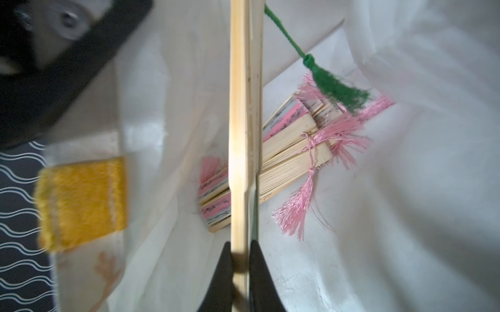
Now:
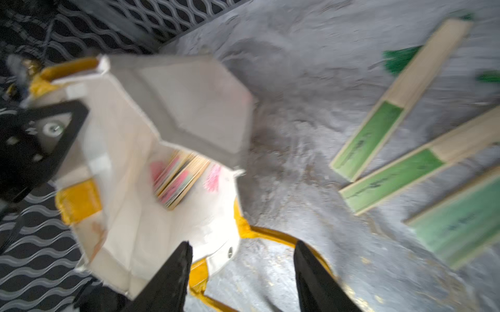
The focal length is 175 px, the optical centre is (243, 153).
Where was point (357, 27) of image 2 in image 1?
out of view
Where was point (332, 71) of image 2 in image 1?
out of view
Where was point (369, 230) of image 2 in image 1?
out of view
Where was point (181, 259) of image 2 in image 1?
on the gripper
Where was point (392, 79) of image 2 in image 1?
out of view
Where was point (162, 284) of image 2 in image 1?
on the gripper
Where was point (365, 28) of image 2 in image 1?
out of view
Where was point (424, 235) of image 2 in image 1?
out of view
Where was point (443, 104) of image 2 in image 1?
out of view
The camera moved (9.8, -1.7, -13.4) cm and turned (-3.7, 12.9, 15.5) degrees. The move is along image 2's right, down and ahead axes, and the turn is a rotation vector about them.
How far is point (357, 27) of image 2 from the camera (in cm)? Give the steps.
Same point in image 1: out of view, so can't triangulate
Depth ≈ 27.6 cm
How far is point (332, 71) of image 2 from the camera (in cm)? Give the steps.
Same point in image 1: out of view, so can't triangulate
Depth ≈ 28.7 cm
